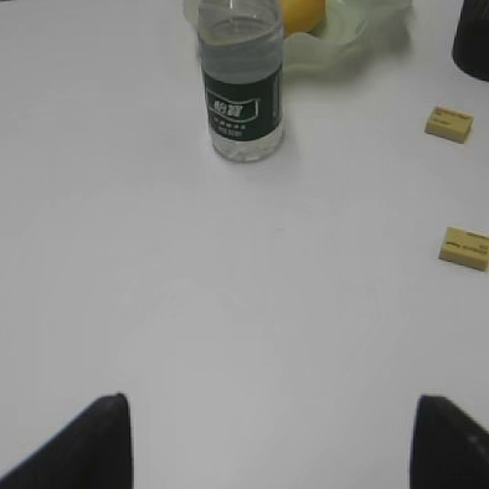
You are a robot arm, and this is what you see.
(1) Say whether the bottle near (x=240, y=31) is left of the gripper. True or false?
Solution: True.
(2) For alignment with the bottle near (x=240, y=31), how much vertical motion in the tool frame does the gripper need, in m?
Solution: 0.080 meters up.
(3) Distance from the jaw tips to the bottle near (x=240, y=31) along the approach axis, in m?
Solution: 0.332 meters.
